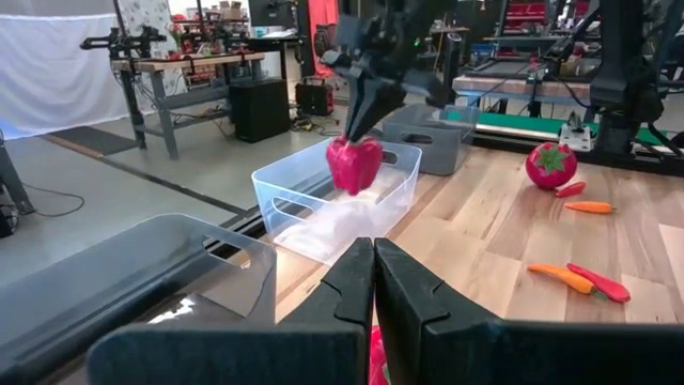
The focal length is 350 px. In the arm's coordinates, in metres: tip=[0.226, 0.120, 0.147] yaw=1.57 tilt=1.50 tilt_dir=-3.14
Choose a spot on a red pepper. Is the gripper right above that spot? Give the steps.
Red pepper: pixel (353, 164)
Going straight down, the gripper lands: below the picture
Error right in the picture ≈ -0.004 m
Error up in the picture ≈ 0.312 m
Picture right, in the arm's axes = (cos(yaw), sin(yaw)) = (cos(1.57), sin(1.57)) = (0.001, 1.000)
Picture up, in the arm's axes = (-sin(yaw), cos(yaw)) = (-1.000, 0.001)
Move = error right × picture right + error up × picture up = -0.004 × (0.001, 1.000) + 0.312 × (-1.000, 0.001) = (-0.312, -0.004) m
Target = tip + move = (0.226, 0.120) + (-0.312, -0.004) = (-0.086, 0.116) m
Length of the move = √((-0.312)² + (-0.004)²) = 0.312 m
Lined up (within 0.02 m)? 0.312 ≥ 0.02, so no
